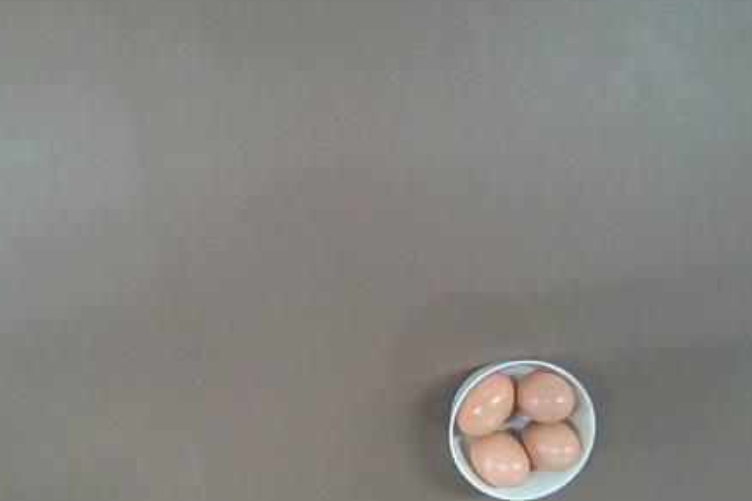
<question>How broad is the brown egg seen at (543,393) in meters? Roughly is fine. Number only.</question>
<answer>0.04</answer>
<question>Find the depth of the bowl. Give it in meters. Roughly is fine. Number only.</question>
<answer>0.55</answer>
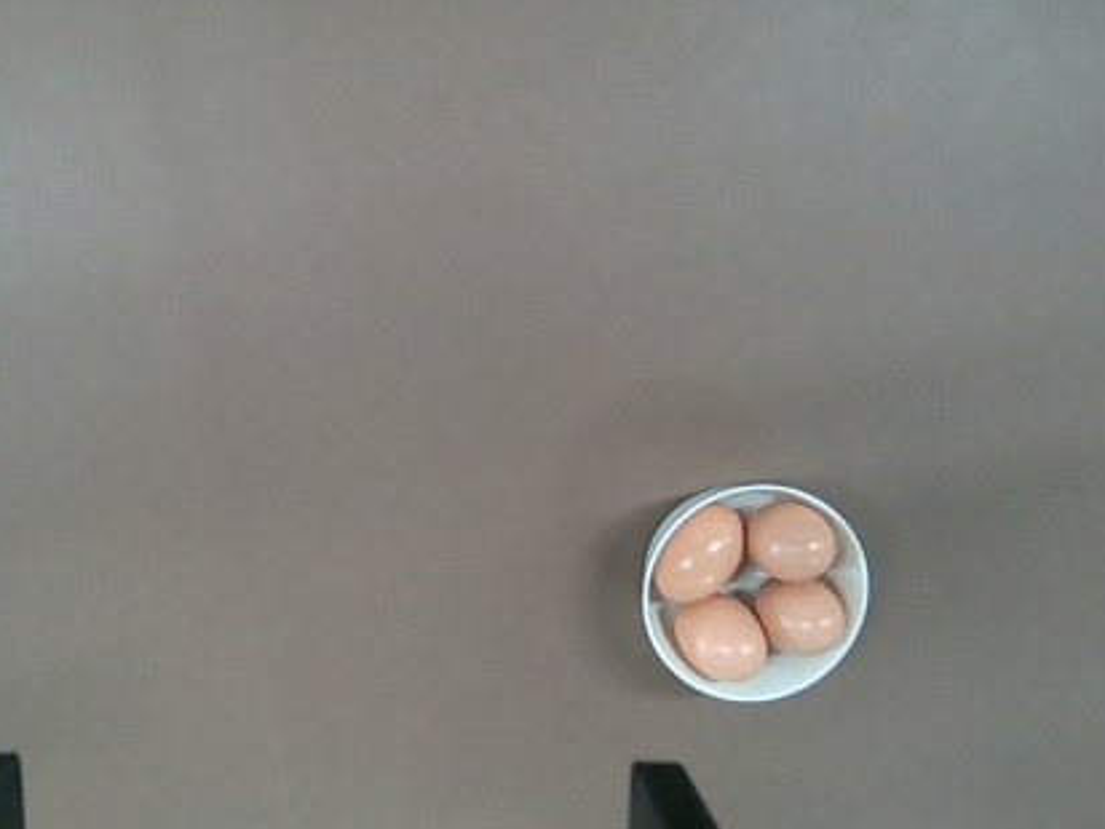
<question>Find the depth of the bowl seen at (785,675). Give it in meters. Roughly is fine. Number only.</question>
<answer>0.56</answer>
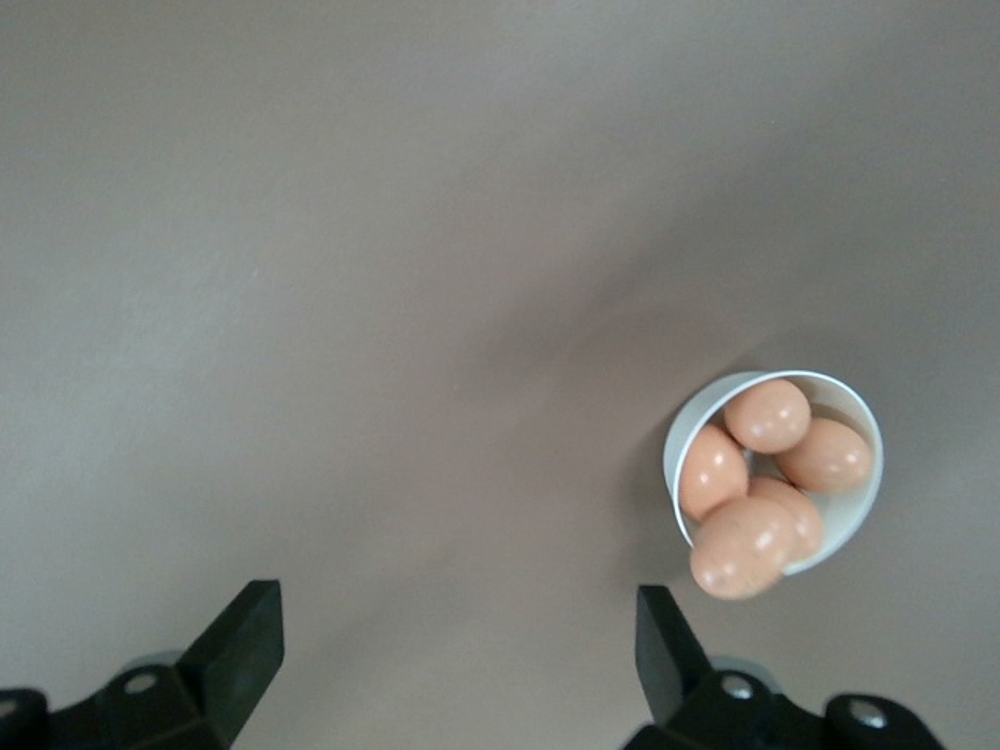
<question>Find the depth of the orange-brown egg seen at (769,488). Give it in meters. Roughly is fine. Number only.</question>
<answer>0.34</answer>
